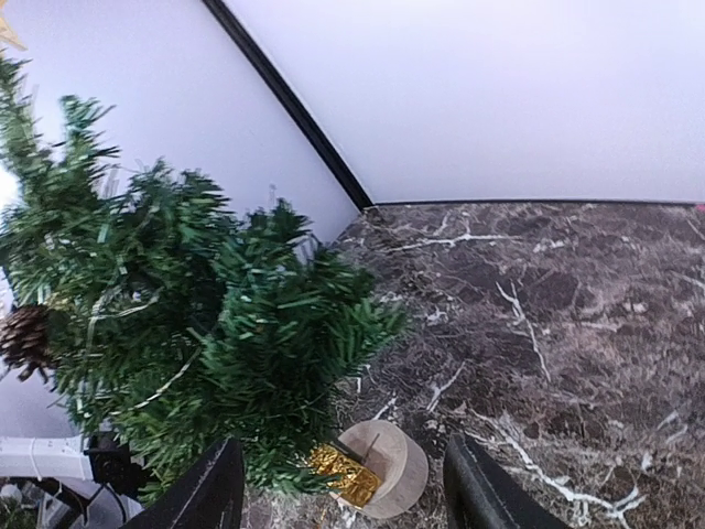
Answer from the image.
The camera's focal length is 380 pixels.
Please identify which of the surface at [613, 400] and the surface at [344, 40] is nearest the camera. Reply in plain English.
Of the surface at [613, 400] and the surface at [344, 40], the one in front from the camera's view is the surface at [613, 400].

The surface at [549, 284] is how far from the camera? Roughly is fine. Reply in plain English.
In this image, the depth of the surface at [549, 284] is roughly 410 millimetres.

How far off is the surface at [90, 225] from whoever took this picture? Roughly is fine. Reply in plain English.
The camera sees the surface at [90, 225] at a depth of 150 millimetres.

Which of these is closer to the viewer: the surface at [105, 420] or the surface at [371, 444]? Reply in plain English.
Between the surface at [105, 420] and the surface at [371, 444], the one closer to the camera is the surface at [105, 420].

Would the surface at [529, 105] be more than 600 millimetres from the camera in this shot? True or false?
False

